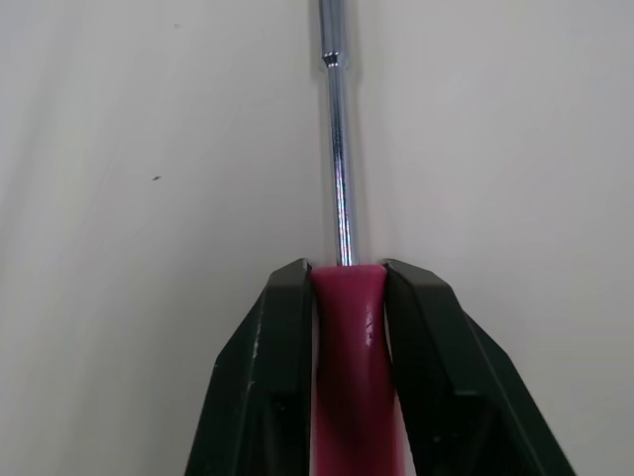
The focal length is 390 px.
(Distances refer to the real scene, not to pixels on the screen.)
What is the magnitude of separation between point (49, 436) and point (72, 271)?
4.0 centimetres

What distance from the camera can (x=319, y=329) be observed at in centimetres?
8.9

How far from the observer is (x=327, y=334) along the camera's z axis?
0.088 m

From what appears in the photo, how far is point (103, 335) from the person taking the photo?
0.098m

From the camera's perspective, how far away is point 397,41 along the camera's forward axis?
0.108 metres

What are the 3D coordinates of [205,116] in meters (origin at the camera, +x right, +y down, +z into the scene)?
(-0.031, -0.034, 0.107)

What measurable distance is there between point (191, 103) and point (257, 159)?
25 millimetres

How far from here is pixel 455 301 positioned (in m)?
0.072

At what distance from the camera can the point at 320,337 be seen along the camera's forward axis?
0.290 feet

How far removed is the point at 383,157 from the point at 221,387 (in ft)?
0.231

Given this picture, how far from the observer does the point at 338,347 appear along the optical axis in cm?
8.6

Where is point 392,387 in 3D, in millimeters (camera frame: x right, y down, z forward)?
(17, 32, 86)

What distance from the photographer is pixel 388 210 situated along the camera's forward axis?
101 millimetres

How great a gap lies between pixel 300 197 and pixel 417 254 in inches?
1.32

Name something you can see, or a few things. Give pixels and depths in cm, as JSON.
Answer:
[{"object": "screwdriver", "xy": [347, 377], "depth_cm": 8.5}]
